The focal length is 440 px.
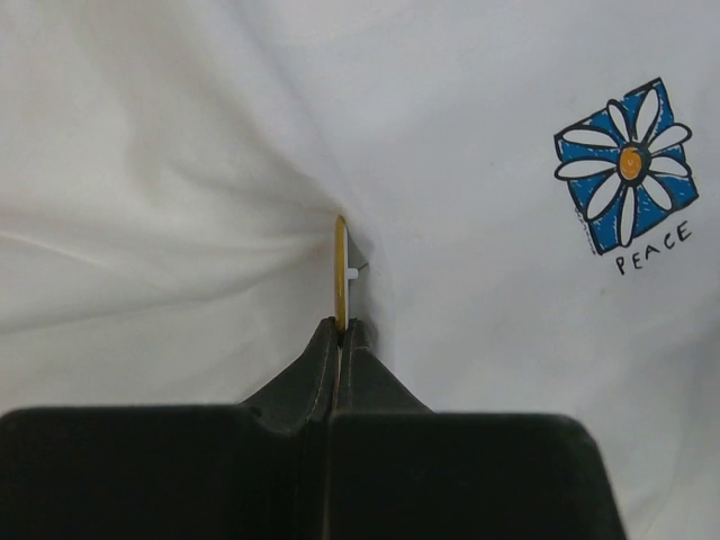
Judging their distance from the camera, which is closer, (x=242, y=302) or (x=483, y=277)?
(x=242, y=302)

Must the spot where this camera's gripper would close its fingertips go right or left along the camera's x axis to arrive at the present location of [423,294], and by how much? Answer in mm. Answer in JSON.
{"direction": "right", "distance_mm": 35}

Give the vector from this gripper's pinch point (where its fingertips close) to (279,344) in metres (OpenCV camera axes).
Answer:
(-0.030, 0.012, 0.044)

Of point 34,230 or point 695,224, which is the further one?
point 695,224

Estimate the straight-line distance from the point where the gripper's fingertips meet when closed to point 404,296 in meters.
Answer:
0.06

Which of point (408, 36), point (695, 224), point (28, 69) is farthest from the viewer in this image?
point (695, 224)

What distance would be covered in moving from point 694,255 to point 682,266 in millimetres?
10

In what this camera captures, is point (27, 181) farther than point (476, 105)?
No

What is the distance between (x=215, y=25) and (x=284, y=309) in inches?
4.68

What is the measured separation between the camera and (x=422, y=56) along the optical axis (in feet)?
0.67

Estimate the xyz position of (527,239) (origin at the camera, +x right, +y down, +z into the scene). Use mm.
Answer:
(82, -18, 219)

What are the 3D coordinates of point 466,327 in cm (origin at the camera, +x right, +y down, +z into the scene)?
(5.0, 2.6, 21.4)

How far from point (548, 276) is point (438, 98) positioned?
0.10 meters

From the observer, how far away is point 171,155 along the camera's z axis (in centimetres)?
18.1

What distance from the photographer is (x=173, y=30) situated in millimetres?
174

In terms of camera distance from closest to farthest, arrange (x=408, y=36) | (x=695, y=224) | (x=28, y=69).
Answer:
1. (x=28, y=69)
2. (x=408, y=36)
3. (x=695, y=224)

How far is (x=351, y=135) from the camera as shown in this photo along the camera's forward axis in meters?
0.20

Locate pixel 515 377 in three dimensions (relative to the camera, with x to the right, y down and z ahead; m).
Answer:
(0.077, 0.051, 0.221)

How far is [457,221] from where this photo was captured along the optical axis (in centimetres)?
21.1

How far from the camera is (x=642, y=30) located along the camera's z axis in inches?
9.03

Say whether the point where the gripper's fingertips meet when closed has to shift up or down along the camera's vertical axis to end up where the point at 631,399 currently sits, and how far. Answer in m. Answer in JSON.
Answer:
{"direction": "down", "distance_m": 0.049}

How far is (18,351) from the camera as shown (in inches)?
6.77

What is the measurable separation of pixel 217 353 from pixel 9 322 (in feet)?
0.26

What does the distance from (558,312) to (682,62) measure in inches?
6.00

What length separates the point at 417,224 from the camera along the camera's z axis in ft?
0.68

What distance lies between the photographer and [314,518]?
0.07m

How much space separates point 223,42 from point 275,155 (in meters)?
0.05
